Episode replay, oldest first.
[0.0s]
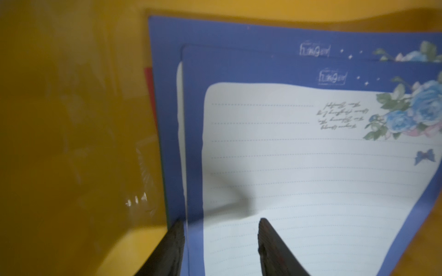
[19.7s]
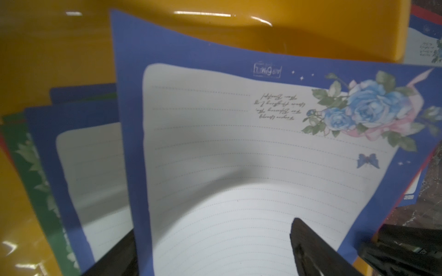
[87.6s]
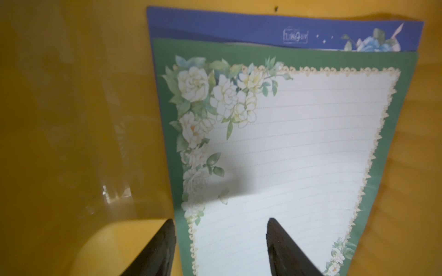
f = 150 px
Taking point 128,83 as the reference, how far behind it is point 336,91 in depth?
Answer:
0.029 meters.
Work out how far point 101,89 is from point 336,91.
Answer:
0.131 meters.
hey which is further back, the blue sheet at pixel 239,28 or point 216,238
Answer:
Point 216,238.
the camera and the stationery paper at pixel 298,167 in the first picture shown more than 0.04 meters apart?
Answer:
Yep.
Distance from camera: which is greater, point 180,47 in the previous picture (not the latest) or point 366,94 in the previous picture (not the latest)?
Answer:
Point 366,94 in the previous picture (not the latest).
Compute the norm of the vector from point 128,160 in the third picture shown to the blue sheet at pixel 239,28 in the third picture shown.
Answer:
0.084 meters.
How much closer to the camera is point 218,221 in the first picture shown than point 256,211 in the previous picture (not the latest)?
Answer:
0.038 meters.
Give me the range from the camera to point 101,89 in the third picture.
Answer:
0.068 meters.
